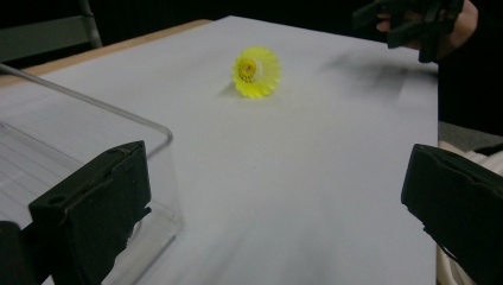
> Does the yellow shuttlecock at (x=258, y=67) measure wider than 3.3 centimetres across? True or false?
True
